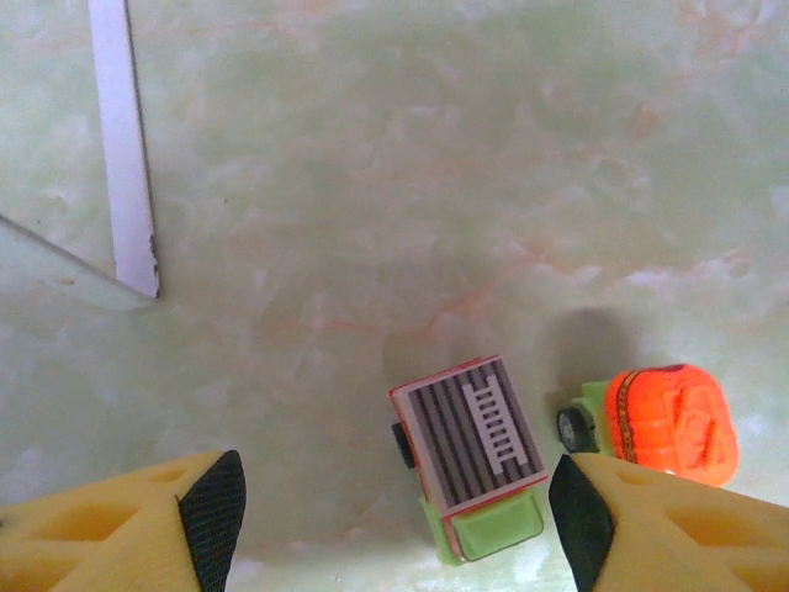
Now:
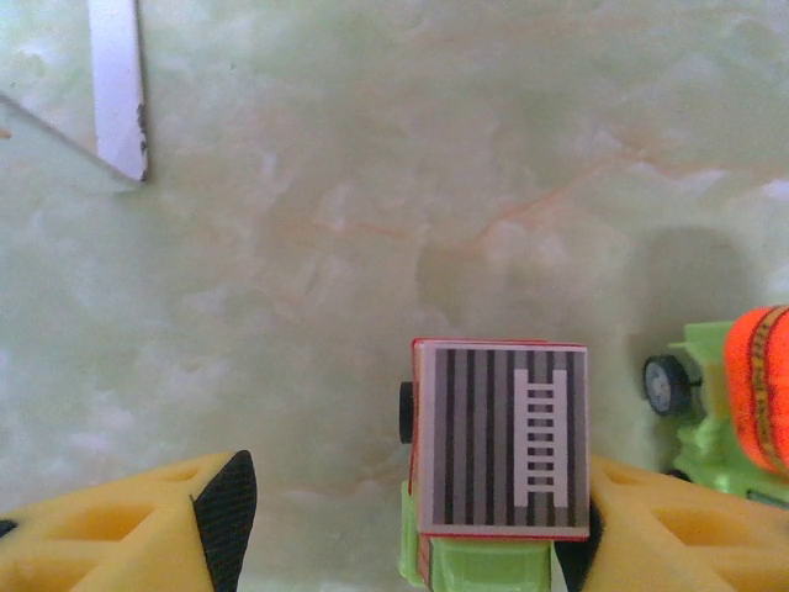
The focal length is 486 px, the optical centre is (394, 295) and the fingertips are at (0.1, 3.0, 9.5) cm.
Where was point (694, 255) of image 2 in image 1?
[586, 330]
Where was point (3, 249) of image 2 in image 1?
[32, 360]
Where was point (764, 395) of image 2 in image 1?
[628, 434]
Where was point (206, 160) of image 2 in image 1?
[208, 277]
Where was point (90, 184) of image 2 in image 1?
[110, 301]
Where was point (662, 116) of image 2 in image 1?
[554, 229]
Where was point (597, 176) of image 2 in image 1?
[511, 275]
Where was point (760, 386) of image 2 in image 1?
[625, 428]
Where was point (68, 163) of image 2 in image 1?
[90, 285]
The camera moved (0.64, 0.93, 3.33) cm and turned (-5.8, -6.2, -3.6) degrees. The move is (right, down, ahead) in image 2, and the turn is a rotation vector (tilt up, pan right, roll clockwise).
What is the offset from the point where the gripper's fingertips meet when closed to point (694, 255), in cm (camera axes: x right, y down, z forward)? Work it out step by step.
Same point in image 1: (586, 330)
Lens distortion: small
Corrected for the turn = (586, 330) rotated by (5.8, 6.2, 3.6) degrees = (648, 295)
Parallax in x = 648 - 694 = -46 px
Pixels from centre = 648 - 394 = 254 px
Depth = (focal length · move right - pixels from centre · move ahead) / parallax = (486 · 0.64 - 254 · 3.33) / (-46) = (311.04 - 845.82) / (-46) = -534.78 / (-46) = 11.6 cm
Right of the camera = (x - centre x) · depth / focal length = (694 - 394) · 11.6 / 486 = 7.2 cm
Down from the camera = (y - centre y) · depth / focal length = (255 - 295) · 11.6 / 486 = -1.0 cm
From the fingertips = (right, down, depth) - fingertips = (7.2, -1.0, 11.6) - (0.1, 3.0, 9.5) = (7.1, -4.0, 2.1) cm
Between the fingers? no
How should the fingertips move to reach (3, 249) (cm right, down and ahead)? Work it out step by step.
Same point in image 1: (32, 360)
Lens distortion: small
Corrected for the turn = (32, 360) rotated by (5.8, 6.2, 3.6) degrees = (108, 288)
Parallax in x = 108 - 3 = 105 px
Pixels from centre = 108 - 394 = -286 px
Depth = (focal length · move right - pixels from centre · move ahead) / parallax = (486 · 0.64 - (-286) · 3.33) / 105 = (311.04 - (-952.38)) / 105 = 1263.42 / 105 = 12.0 cm
Right of the camera ≈ -9.8 cm
Down from the camera ≈ -1.1 cm
From the fingertips = (right, down, depth) - fingertips = (-9.8, -1.1, 12.0) - (0.1, 3.0, 9.5) = (-9.9, -4.1, 2.5) cm
Between the fingers? no
